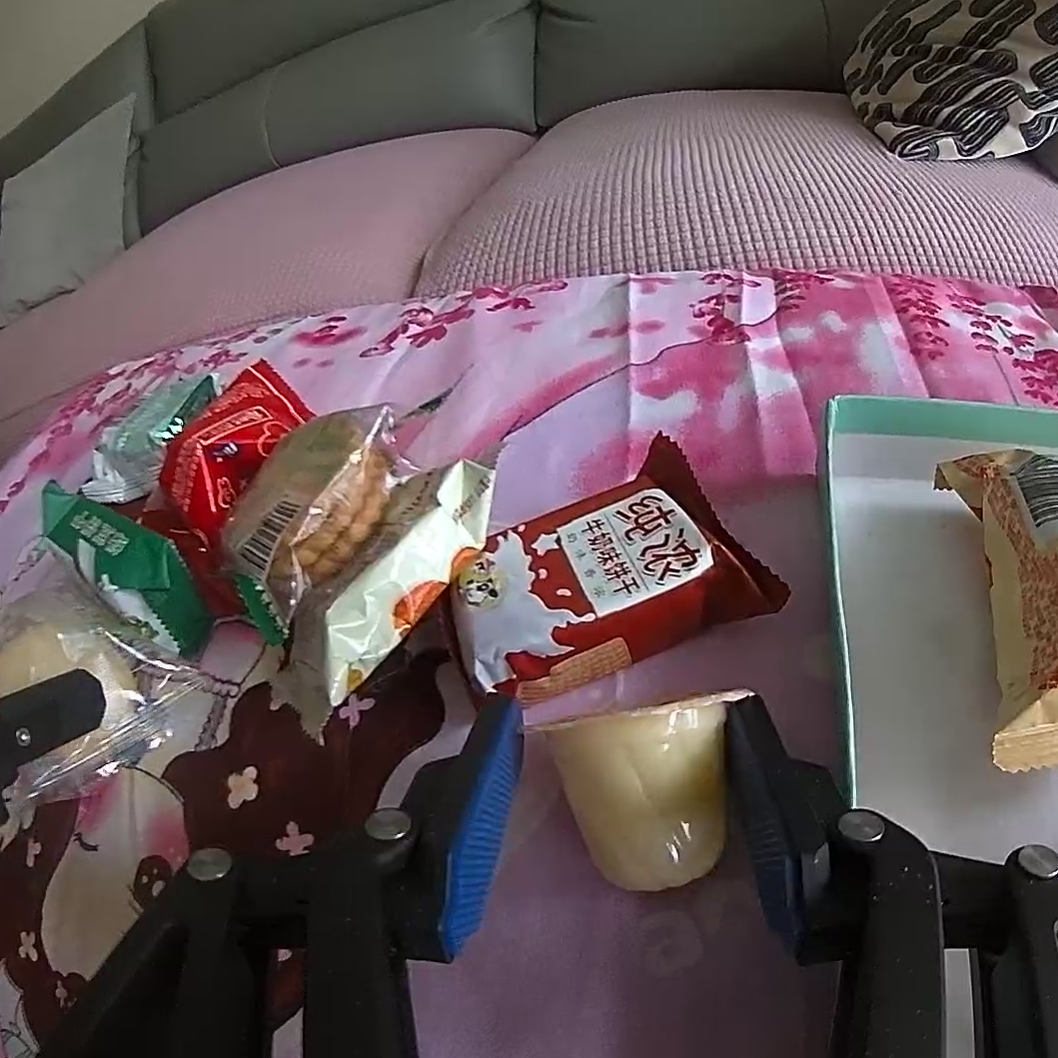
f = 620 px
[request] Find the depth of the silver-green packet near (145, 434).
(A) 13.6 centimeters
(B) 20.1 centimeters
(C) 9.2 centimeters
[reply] B
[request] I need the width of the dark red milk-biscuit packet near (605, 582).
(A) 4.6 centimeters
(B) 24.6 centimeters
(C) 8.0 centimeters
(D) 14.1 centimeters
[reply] A
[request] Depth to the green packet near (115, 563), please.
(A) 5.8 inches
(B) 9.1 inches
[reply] A
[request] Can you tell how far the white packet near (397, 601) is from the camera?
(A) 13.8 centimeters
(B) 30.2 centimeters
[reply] A
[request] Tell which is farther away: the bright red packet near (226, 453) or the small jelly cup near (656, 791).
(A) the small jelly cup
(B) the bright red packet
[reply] B
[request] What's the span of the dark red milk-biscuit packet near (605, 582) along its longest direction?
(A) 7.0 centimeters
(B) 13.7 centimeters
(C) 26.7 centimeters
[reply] A
